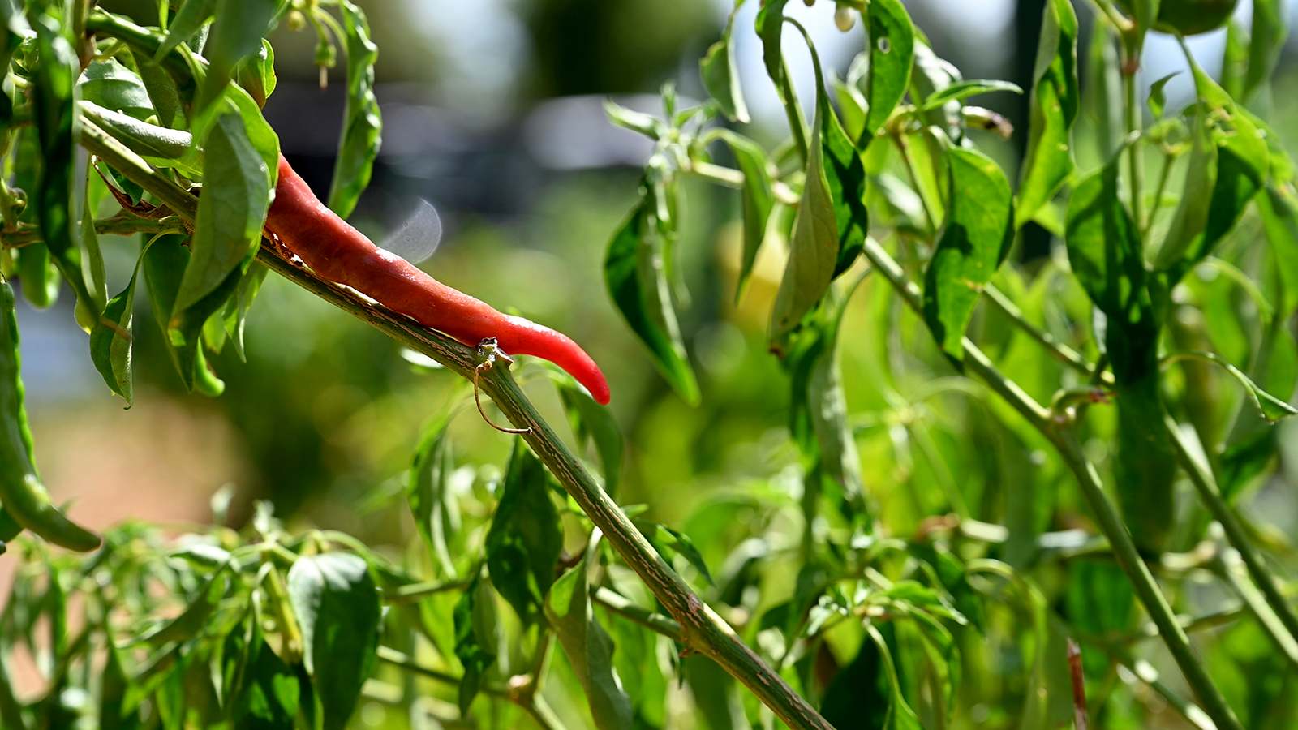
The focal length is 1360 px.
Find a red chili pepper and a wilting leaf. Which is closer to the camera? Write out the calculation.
Red chili pepper: at (412, 283), depth ~ 34.6 cm
Wilting leaf: at (525, 535), depth ~ 41.0 cm
Depths: 34.6 < 41.0
Answer: red chili pepper
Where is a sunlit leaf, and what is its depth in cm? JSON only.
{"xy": [966, 247], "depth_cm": 41.3}
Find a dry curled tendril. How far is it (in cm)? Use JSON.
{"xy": [482, 368], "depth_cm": 34.1}
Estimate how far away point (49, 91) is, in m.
0.279
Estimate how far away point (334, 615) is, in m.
0.403
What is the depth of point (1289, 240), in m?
0.473
